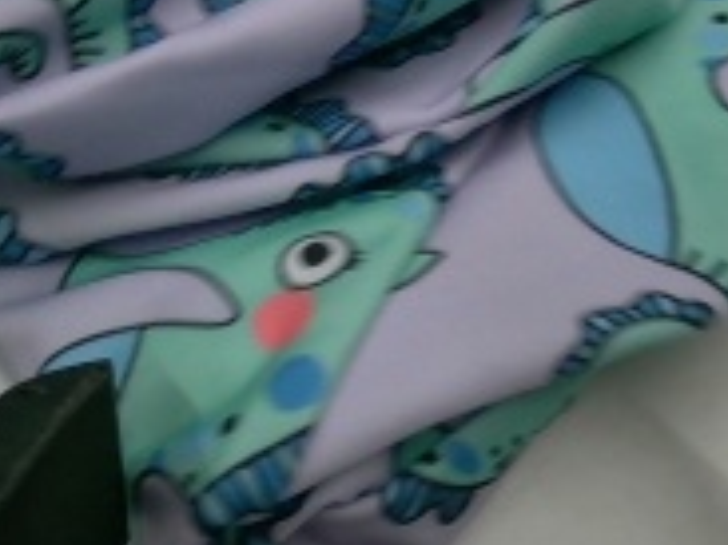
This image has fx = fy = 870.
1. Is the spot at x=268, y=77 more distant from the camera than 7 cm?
Yes
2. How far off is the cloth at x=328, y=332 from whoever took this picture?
~11.3 cm
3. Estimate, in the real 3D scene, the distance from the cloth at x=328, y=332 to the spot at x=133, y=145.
~3.8 cm
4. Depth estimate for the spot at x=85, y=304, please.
~12.5 cm
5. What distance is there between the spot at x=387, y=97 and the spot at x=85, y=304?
~5.3 cm
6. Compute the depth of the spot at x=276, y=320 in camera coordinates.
~11.7 cm
